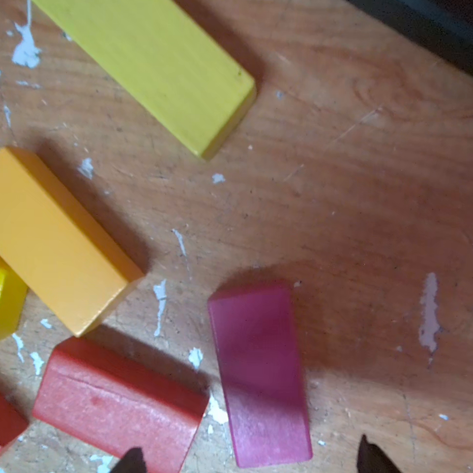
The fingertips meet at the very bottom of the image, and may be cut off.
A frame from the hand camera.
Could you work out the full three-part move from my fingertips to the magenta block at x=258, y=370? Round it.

0 centimetres right, 1 centimetre up, 3 centimetres forward

